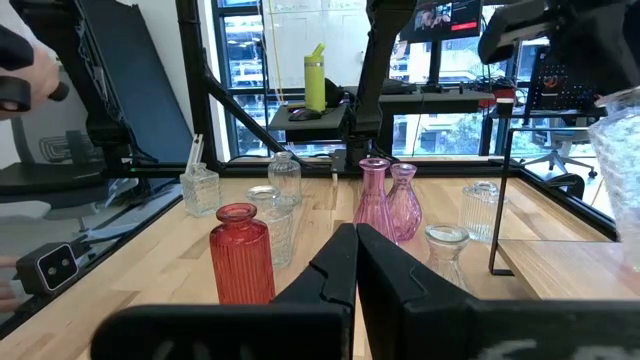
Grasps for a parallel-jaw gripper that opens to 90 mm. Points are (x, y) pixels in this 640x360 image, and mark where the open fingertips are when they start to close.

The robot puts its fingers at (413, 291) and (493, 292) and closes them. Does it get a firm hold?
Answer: No

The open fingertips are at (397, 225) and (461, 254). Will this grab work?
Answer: No

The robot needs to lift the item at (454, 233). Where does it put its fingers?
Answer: [[410, 257], [478, 269]]

